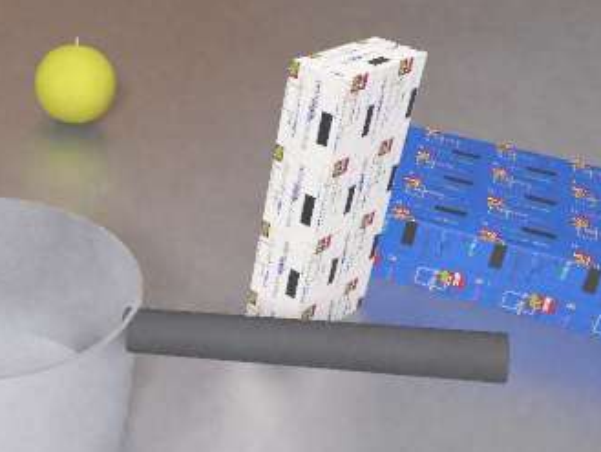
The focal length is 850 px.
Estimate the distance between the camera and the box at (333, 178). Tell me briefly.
0.505 m from the camera.
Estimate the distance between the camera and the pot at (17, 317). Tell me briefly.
0.510 m from the camera.
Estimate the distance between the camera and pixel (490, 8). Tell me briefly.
1.561 m from the camera.
